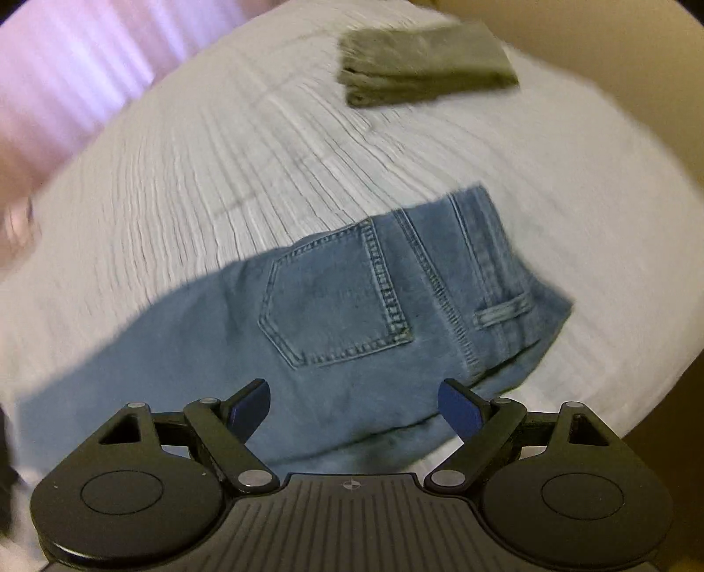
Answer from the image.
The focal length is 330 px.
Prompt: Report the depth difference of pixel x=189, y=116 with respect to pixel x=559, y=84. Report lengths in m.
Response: 0.206m

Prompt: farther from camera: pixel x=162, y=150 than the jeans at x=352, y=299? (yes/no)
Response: Yes

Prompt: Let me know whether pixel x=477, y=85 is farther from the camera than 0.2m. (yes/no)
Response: Yes

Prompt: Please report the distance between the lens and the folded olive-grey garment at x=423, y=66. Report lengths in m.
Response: 0.370m

